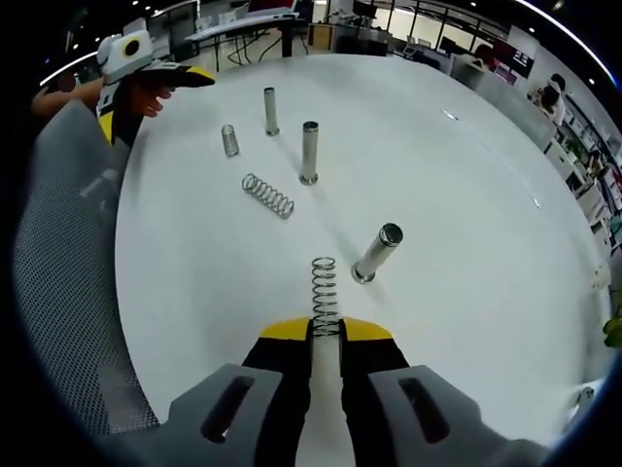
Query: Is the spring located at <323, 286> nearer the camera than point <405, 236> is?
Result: yes
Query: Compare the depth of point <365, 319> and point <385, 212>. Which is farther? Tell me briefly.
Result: Point <385, 212> is farther.
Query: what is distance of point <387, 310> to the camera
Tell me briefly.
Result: 5.0 inches from the camera.
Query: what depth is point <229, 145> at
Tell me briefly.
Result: I'd estimate 7.9 inches.
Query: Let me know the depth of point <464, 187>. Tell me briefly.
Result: Point <464, 187> sits about 7.9 inches away.
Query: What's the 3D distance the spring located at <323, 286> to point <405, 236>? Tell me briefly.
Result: I'd say 3.1 inches.
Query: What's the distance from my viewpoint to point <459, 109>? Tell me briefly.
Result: Close to 14.5 inches.
